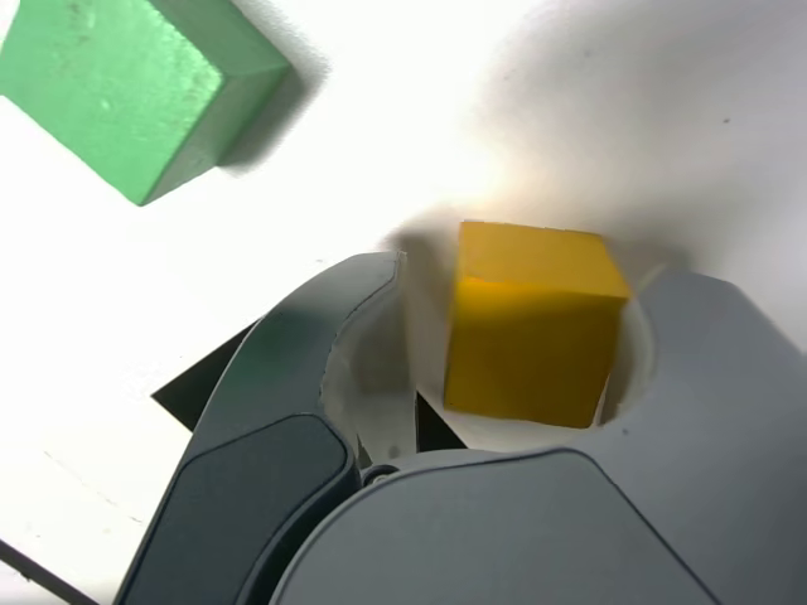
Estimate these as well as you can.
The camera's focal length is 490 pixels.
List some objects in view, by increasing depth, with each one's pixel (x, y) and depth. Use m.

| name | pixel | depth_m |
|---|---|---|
| green block | [150, 96] | 0.103 |
| yellow cube | [536, 311] | 0.105 |

